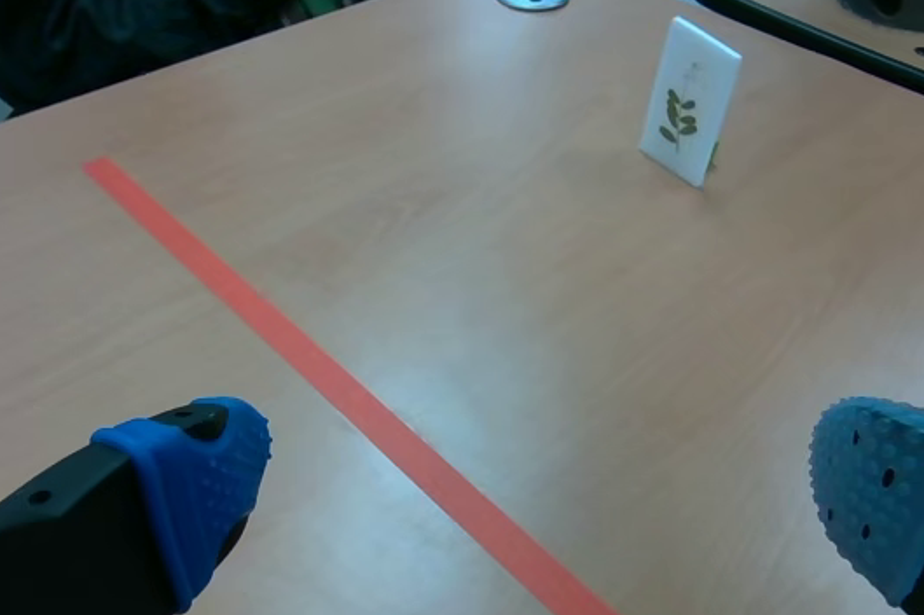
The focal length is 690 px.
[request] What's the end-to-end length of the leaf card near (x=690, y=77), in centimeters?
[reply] About 9.1 centimeters, I think.
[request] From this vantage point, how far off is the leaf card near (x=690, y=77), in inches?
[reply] The depth is 18.0 inches.
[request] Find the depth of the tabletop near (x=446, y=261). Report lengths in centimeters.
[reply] 43.0 centimeters, roughly.
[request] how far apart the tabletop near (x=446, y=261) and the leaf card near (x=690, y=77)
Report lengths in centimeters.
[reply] approx 21.0 centimeters
